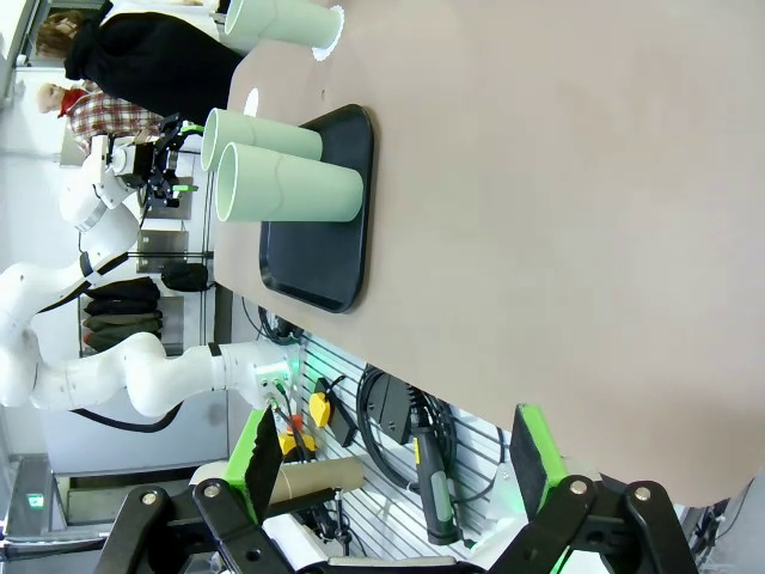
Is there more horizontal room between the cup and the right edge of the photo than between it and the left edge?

yes

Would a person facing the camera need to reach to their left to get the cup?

no

